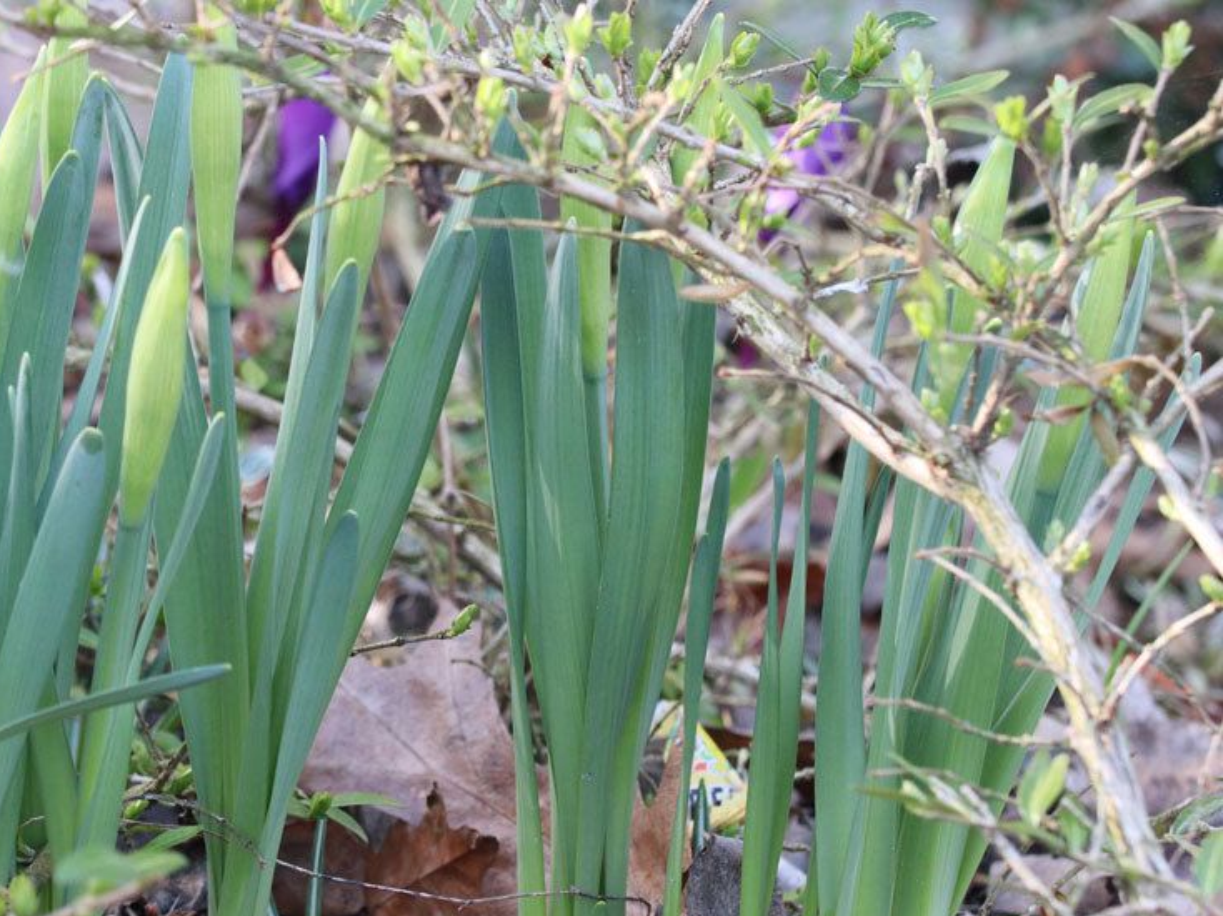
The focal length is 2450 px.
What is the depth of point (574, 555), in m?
0.513
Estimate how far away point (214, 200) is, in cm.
50.1
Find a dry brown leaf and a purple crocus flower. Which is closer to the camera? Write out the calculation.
Dry brown leaf: at (440, 798), depth ≈ 62.3 cm
Purple crocus flower: at (299, 154), depth ≈ 83.7 cm
Compare the depths: 62.3 < 83.7
Closer: dry brown leaf
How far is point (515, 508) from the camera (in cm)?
52.4
